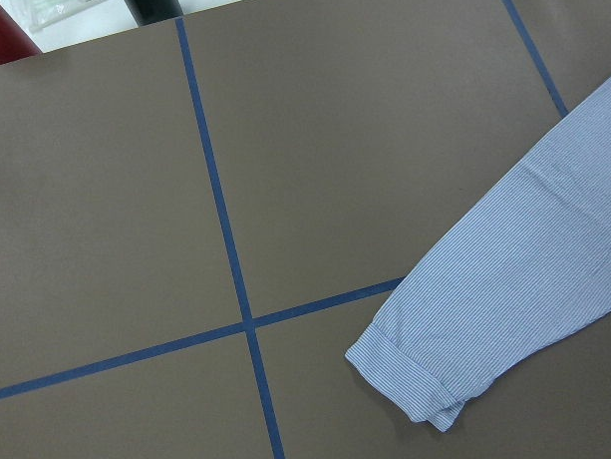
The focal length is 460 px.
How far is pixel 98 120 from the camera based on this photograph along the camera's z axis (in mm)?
552

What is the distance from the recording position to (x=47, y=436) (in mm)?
451

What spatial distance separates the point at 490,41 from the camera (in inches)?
22.00

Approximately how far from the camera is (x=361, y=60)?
0.559 m

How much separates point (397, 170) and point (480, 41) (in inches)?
7.82

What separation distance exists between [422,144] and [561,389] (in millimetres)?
285

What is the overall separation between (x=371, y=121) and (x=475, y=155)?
0.401 feet

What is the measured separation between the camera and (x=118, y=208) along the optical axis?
518 mm

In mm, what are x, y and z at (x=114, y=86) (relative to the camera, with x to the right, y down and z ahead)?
(-234, -175, 564)

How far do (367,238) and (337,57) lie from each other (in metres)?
0.230

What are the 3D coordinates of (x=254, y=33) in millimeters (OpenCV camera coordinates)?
(-63, -244, 577)

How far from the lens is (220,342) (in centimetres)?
47.0

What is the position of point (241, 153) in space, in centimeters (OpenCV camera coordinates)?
(-7.3, -8.7, 53.1)

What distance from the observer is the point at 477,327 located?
0.464 m

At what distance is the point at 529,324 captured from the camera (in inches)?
18.20

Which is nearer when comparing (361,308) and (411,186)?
(361,308)

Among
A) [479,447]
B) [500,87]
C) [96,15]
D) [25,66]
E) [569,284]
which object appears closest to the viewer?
[479,447]

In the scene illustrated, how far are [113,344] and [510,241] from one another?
1.394 feet

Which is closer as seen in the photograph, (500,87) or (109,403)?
(109,403)

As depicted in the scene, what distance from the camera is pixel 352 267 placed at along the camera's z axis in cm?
48.7

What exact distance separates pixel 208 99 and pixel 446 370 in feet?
1.308

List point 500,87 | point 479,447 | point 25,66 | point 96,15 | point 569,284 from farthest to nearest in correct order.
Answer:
1. point 96,15
2. point 25,66
3. point 500,87
4. point 569,284
5. point 479,447
